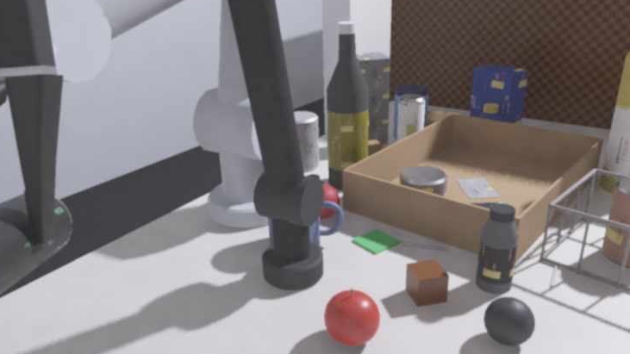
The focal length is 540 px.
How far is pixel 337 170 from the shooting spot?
1.008 meters

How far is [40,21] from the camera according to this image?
33.5 cm

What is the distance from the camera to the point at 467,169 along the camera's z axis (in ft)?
3.572

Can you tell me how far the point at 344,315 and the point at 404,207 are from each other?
0.305 m

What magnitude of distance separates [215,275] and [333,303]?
225 millimetres

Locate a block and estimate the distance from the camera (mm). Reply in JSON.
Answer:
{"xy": [427, 282], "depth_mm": 674}

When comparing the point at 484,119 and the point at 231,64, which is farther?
the point at 484,119

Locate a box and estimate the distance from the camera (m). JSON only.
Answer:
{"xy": [499, 91], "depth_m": 1.200}

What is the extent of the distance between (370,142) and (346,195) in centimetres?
26.8

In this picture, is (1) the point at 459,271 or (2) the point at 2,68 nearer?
(2) the point at 2,68

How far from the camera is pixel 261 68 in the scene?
1.926 ft

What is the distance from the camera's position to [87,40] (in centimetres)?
65.4

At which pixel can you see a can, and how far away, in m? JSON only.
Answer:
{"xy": [425, 179], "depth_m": 0.961}

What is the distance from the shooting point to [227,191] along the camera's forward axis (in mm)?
910

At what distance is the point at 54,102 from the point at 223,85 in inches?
20.13

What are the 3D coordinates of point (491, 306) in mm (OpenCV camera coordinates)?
(199, 146, 610)

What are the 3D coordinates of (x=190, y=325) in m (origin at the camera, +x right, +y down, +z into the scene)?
(-0.155, 0.185, 0.661)

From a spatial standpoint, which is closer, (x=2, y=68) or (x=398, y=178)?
(x=2, y=68)

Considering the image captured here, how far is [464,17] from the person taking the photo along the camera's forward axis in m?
1.392

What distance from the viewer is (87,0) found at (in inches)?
25.42
